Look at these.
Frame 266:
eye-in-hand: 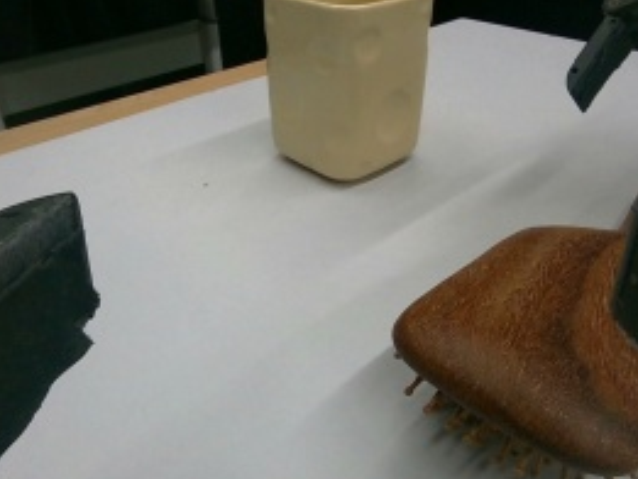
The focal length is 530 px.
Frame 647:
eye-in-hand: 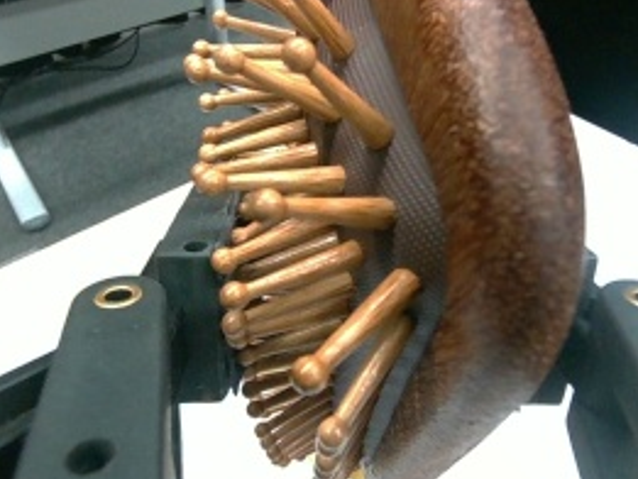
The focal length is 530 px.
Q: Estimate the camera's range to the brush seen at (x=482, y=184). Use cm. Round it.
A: approx. 6 centimetres
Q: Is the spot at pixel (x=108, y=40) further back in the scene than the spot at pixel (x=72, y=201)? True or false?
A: true
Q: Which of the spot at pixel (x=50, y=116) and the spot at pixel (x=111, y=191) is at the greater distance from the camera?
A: the spot at pixel (x=50, y=116)
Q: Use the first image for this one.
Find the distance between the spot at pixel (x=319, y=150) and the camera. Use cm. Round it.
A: approx. 33 centimetres
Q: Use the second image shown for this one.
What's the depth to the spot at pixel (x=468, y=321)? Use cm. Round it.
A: approx. 6 centimetres
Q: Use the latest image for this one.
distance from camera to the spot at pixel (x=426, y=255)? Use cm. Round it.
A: approx. 7 centimetres
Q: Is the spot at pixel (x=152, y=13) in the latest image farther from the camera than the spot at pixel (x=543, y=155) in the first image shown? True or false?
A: true
